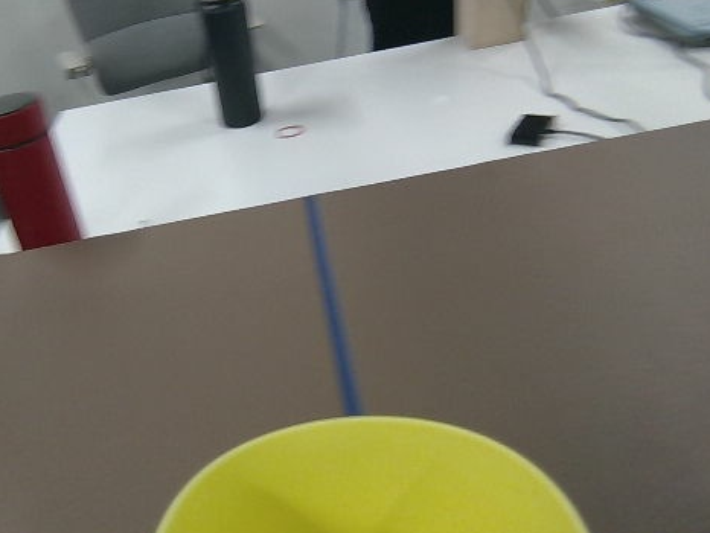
The depth at point x=706, y=76 is 89.2 cm.
The depth of point x=180, y=320 is 52.5 cm.
In this photo, of point x=78, y=355 and point x=684, y=398, the more distant one is point x=78, y=355.
Of point x=419, y=337 and point x=654, y=192, the one nearer the lens is point x=419, y=337.
